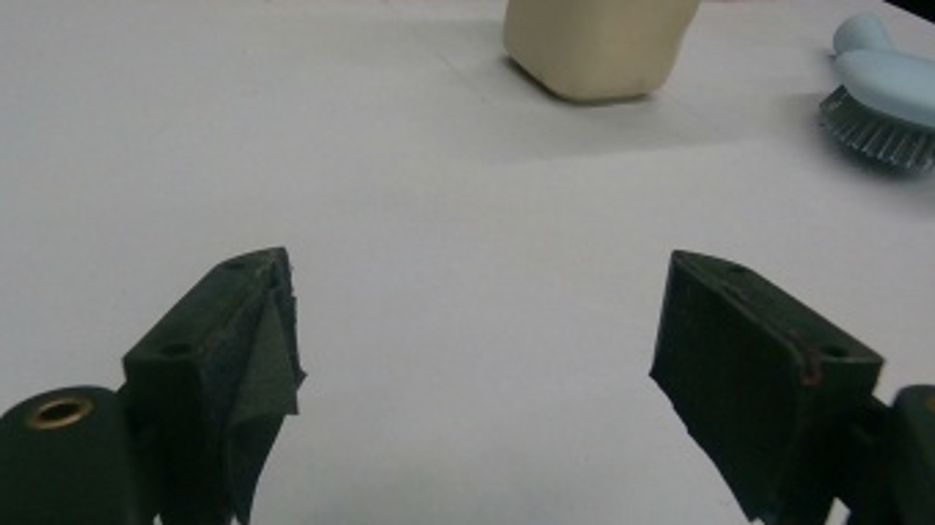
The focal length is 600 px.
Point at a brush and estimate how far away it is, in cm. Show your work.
Position in the image: (903, 111)
Edges: (870, 154), (932, 60)
Apparent span = √((932 - 870)² + (154 - 60)²) = 113 px
Real span ≈ 5.6 cm
Depth = focal length · real span / apparent span = 600 · 5.6 / 113 = 29.7 cm
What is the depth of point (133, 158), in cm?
23.5
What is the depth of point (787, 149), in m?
0.327
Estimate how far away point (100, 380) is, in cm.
15.8
